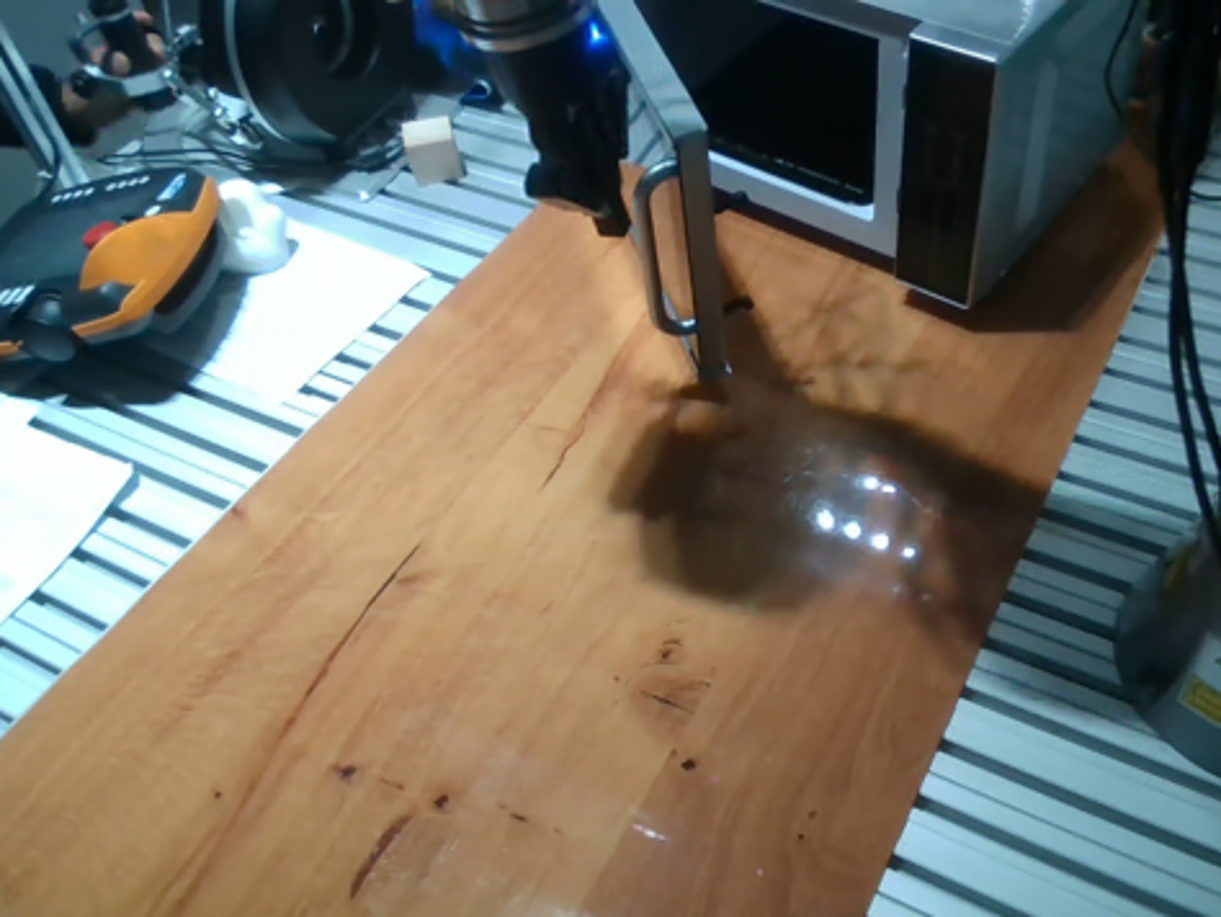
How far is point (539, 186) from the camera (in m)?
0.74
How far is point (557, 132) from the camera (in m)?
0.74
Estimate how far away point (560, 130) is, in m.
0.74
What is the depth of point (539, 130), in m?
0.74
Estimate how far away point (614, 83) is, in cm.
80.2
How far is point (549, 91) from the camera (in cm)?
71.3
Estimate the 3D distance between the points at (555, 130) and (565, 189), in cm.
3.7
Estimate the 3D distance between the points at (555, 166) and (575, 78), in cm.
6.0
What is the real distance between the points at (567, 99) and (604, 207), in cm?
10.5
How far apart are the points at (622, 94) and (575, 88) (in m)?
0.09
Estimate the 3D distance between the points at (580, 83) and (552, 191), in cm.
6.9
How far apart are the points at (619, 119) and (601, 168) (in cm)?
5.0
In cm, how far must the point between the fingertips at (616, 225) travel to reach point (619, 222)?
1.9
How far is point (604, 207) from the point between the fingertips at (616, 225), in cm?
3.5
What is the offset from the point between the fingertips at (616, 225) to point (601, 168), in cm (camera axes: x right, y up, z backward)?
-0.2, 2.4, 6.6
